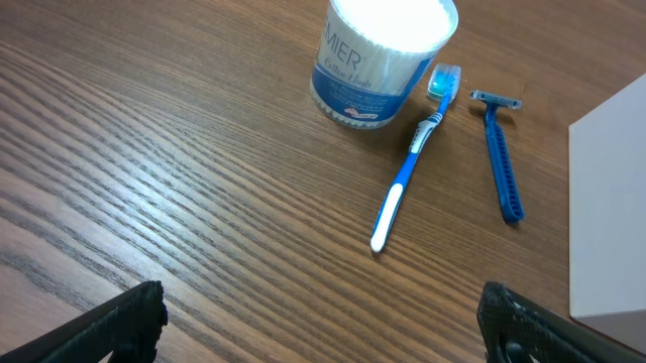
Question: Which would the camera see as farther away: the surface at x=118, y=265 or the surface at x=573, y=289?
Answer: The surface at x=573, y=289

Question: Tell me how far into the scene the surface at x=542, y=312 sits, measured from the camera. [inches]
Answer: About 2.8 in

Question: Give me the depth of the surface at x=524, y=167. [inches]
Answer: About 10.5 in

Question: Does the surface at x=453, y=45 sit beyond the 5.9 in mark from the camera? Yes or no?
Answer: Yes

